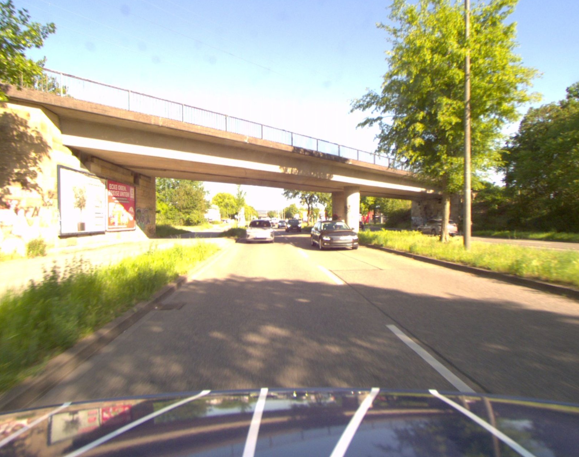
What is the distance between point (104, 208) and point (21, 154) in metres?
5.22

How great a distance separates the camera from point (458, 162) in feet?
51.6

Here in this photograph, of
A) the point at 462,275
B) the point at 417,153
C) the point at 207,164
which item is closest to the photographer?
the point at 462,275

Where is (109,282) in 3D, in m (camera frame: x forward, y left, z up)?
(6.27, 3.61, -1.07)

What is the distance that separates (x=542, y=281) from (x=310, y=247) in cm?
1342

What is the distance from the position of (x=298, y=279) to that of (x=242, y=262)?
3.95 m

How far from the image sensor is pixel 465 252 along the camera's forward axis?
1321 cm

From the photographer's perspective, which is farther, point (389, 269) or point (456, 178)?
point (456, 178)

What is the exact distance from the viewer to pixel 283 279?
9.60 meters

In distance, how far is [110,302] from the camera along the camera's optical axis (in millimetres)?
5639

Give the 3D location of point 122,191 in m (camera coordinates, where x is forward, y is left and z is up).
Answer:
(17.67, 9.41, 2.08)

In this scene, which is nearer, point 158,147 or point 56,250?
point 56,250

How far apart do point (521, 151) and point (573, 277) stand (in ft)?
117

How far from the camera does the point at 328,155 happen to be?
912 inches

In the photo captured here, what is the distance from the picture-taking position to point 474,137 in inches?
545

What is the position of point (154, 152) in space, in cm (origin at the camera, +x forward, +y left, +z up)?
(1506, 646, 359)

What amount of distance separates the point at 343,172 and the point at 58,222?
1962cm

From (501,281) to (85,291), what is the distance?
29.8ft

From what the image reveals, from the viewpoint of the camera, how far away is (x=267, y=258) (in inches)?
591

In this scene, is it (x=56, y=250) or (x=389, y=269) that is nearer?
(x=389, y=269)

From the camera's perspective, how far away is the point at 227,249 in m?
17.7

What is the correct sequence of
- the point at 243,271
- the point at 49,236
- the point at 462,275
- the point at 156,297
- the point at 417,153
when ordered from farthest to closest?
1. the point at 417,153
2. the point at 49,236
3. the point at 243,271
4. the point at 462,275
5. the point at 156,297

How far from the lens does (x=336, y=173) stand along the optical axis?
25446 mm
